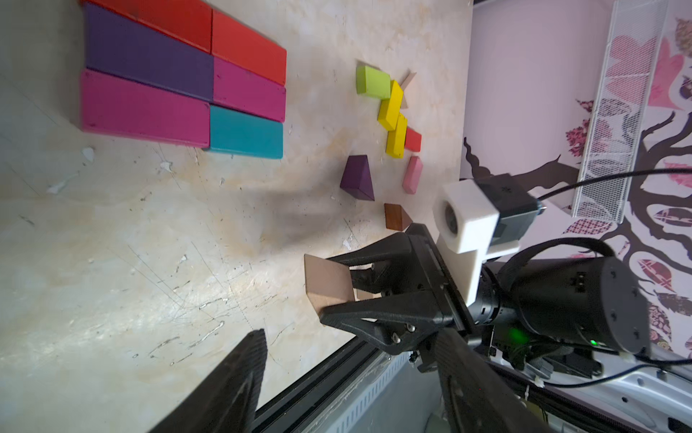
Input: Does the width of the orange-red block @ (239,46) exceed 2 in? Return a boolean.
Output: false
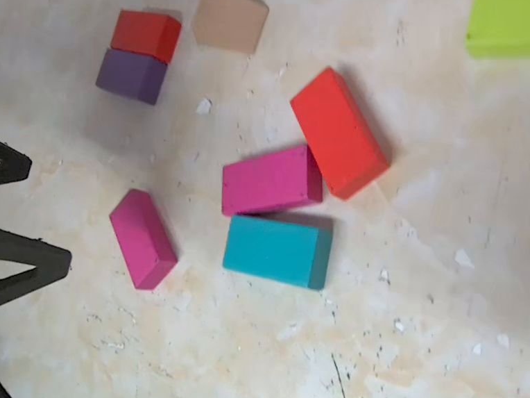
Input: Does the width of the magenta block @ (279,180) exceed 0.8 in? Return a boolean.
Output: true
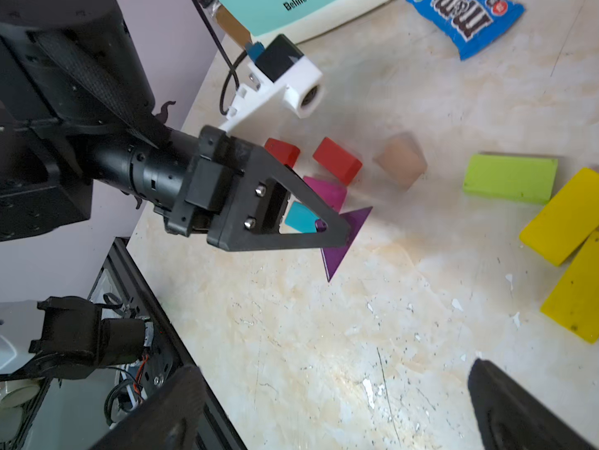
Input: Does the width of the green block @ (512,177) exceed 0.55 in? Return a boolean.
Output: true
